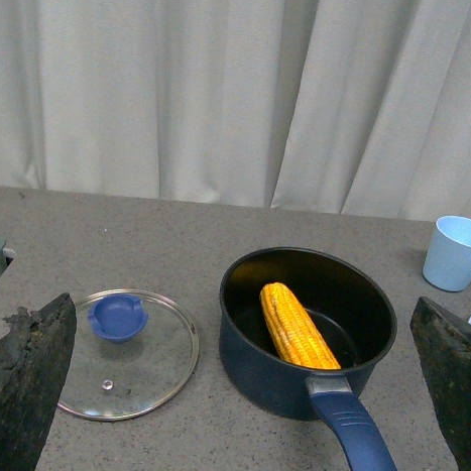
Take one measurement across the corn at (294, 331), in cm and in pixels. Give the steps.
True span: about 4.6 cm
Edges: (274, 344), (312, 320)
Span in pixels = sqrt((312 - 274)^2 + (344 - 320)^2) = 45 px
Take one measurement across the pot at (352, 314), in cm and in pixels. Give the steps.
True span: about 15.1 cm
Edges: (221, 359), (381, 359)
Span in pixels = 381 - 221 = 160 px
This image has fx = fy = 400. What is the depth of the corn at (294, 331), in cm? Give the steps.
Distance = focal length * true span / span in pixels = 400 * 4.6 / 45 = 40.9 cm
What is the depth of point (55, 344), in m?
0.085
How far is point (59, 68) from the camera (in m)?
0.603
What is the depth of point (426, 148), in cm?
65.2
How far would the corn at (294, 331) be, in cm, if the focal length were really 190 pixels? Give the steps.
Distance = focal length * true span / span in pixels = 190 * 4.6 / 45 = 19.4 cm
